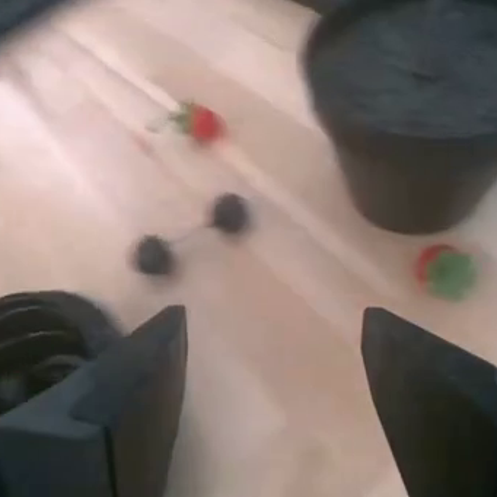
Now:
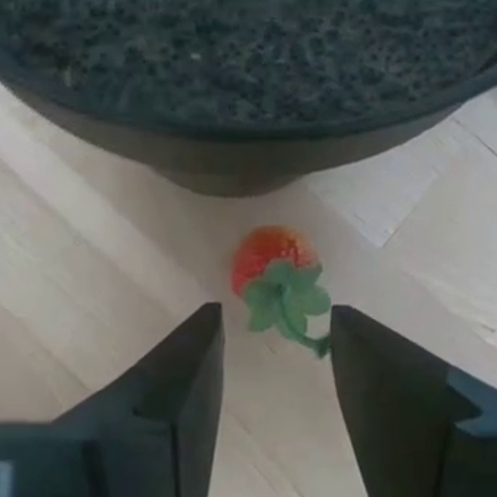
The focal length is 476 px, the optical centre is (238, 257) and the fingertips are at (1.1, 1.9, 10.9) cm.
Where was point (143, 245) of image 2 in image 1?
[361, 260]
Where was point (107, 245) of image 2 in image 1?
[343, 259]
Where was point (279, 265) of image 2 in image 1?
[444, 256]
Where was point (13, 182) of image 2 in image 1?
[294, 227]
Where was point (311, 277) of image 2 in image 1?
[465, 265]
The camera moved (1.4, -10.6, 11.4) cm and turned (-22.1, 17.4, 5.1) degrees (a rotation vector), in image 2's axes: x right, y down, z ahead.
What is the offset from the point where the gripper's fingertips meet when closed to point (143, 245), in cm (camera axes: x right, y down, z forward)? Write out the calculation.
In image 1: (361, 260)
Lens distortion: small
Corrected for the turn = (361, 260) rotated by (22.1, -17.4, -5.1) degrees = (207, 64)
Disparity in y = 64 - 245 = -181 px
Pixels from centre = 64 - 257 = -193 px
Depth = (focal length * move down - pixels from centre * move ahead) / disparity = (476 * (-10.6) - (-193) * 11.4) / (-181) = (-5045.6 - (-2200.2)) / (-181) = -2845.4 / (-181) = 15.7 cm
Right of the camera = (x - centre x) * depth / focal length = (143 - 238) * 15.7 / 476 = -3.1 cm
Down from the camera = (y - centre y) * depth / focal length = (245 - 257) * 15.7 / 476 = -0.4 cm
Offset = (right, down, depth) - fingertips = (-3.1, -0.4, 15.7) - (1.1, 1.9, 10.9) = (-4.2, -2.3, 4.8) cm
Is that point where the fingertips would close? no
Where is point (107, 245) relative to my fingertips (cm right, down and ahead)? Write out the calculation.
In image 1: (343, 259)
Lens distortion: small
Corrected for the turn = (343, 259) rotated by (22.1, -17.4, -5.1) degrees = (189, 63)
Disparity in y = 63 - 245 = -182 px
Pixels from centre = 63 - 257 = -194 px
Depth = (focal length * move down - pixels from centre * move ahead) / disparity = (476 * (-10.6) - (-194) * 11.4) / (-182) = (-5045.6 - (-2211.6)) / (-182) = -2834 / (-182) = 15.6 cm
Right of the camera = (x - centre x) * depth / focal length = (107 - 238) * 15.6 / 476 = -4.3 cm
Down from the camera = (y - centre y) * depth / focal length = (245 - 257) * 15.6 / 476 = -0.4 cm
Offset = (right, down, depth) - fingertips = (-4.3, -0.4, 15.6) - (1.1, 1.9, 10.9) = (-5.4, -2.3, 4.7) cm
Is that point where the fingertips would close? no
